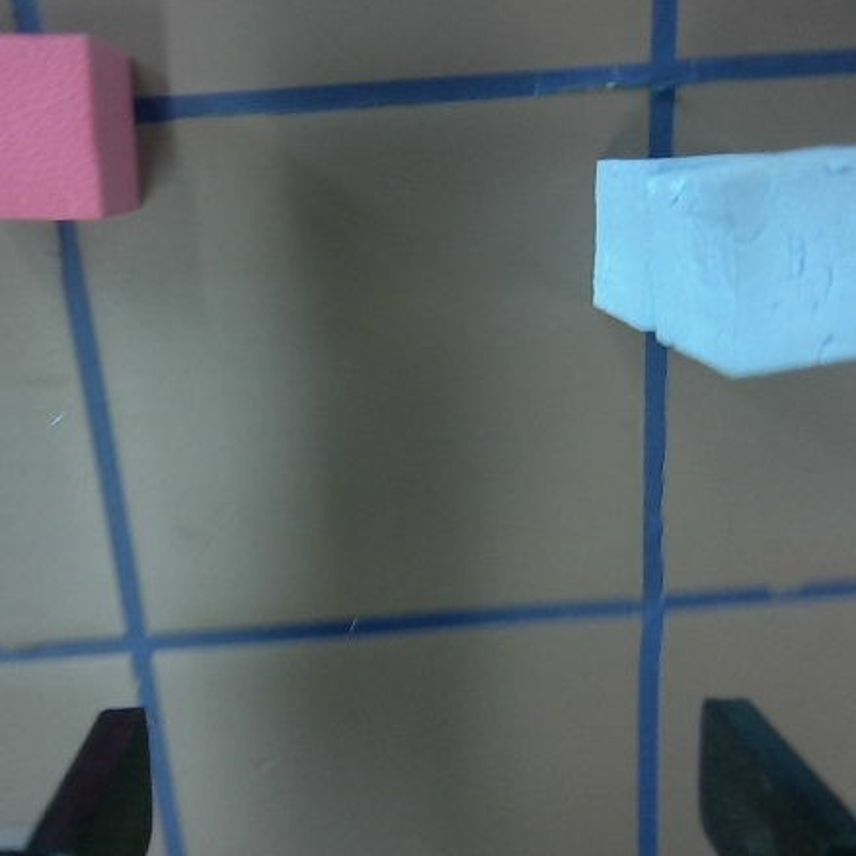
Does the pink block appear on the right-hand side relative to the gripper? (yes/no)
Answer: no
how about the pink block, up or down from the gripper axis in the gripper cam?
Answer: up
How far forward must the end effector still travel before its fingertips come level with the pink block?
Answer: ~15.3 cm
